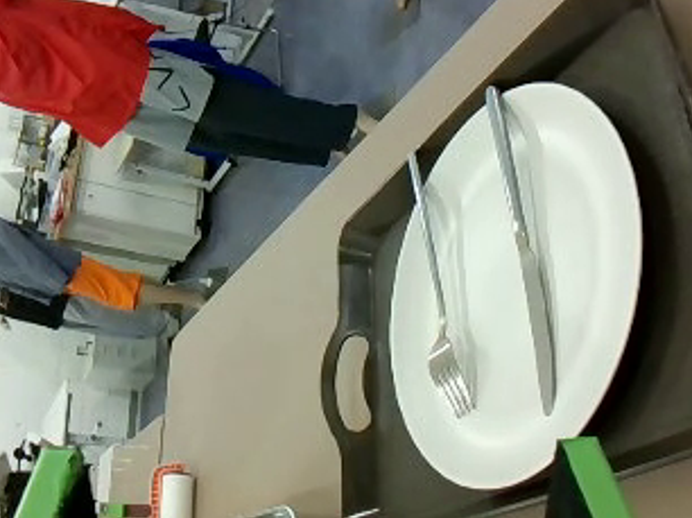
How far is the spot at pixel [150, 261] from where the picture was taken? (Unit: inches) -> About 197.6 inches
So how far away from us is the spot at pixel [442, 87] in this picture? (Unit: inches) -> About 26.4 inches
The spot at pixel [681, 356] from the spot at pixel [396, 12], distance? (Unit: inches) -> About 106.5 inches
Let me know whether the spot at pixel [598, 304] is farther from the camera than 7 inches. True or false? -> True
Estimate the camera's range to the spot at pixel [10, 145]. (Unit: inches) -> About 215.5 inches
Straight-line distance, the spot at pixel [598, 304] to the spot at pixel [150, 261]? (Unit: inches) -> About 188.3 inches
